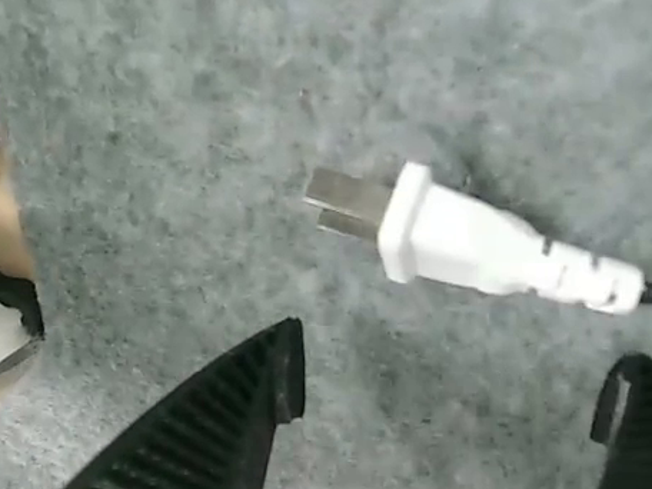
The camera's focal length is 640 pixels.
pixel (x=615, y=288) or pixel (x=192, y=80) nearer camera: pixel (x=615, y=288)
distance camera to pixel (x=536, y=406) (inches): 5.1
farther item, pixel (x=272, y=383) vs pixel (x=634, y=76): pixel (x=272, y=383)
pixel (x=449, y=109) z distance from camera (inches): 4.4
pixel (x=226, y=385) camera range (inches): 4.4
